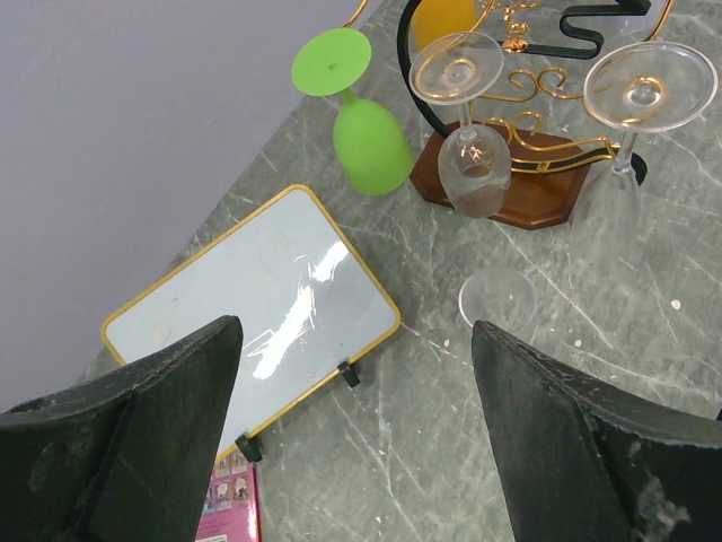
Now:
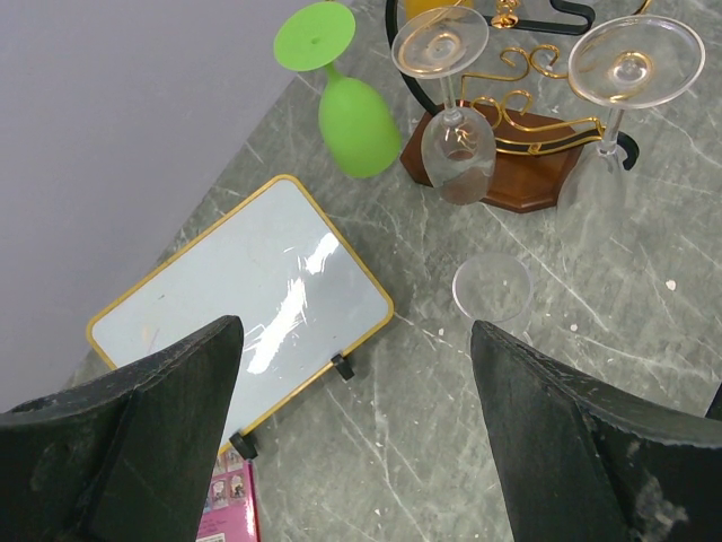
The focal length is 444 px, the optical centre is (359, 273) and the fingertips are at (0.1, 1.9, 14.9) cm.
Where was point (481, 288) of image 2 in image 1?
[487, 301]
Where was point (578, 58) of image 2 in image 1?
[593, 81]
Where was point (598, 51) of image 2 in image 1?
[610, 75]
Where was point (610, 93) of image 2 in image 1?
[624, 116]
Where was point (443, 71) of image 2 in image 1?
[460, 97]
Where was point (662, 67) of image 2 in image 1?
[675, 92]
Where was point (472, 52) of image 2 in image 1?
[488, 78]
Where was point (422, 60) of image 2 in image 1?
[439, 86]
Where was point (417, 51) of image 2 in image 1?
[434, 77]
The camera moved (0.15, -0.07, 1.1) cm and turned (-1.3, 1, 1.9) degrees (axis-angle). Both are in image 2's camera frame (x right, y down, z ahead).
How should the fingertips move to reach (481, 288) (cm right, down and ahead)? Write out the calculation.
In image 1: (487, 301)
Lens distortion: small
With the camera's turn undone = (487, 301) rotated by (1.3, -1, -1.9) degrees = (479, 287)
Shift in x = 479 - 481 = -2 px, too small to triangulate
Depth by eye: about 34.6 cm
Right of the camera = (x - centre x) * depth / focal length = (481 - 359) * 34.6 / 444 = 9.5 cm
Down from the camera = (y - centre y) * depth / focal length = (288 - 273) * 34.6 / 444 = 1.2 cm
From the fingertips = (right, down, depth) - fingertips = (9.5, 1.2, 34.6) - (0.1, 1.9, 14.9) = (9.4, -0.7, 19.7) cm
Between the fingers? no
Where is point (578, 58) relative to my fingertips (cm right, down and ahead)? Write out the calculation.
In image 1: (593, 81)
Lens distortion: small
With the camera's turn undone = (593, 81) rotated by (1.3, -1, -1.9) degrees = (579, 63)
Shift in y = 63 - 58 = 5 px, too small to triangulate
Depth by eye: about 27.1 cm
Right of the camera: about 13.5 cm
Down from the camera: about -13.4 cm
From the fingertips = (right, down, depth) - fingertips = (13.5, -13.4, 27.1) - (0.1, 1.9, 14.9) = (13.4, -15.3, 12.2) cm
Between the fingers? no
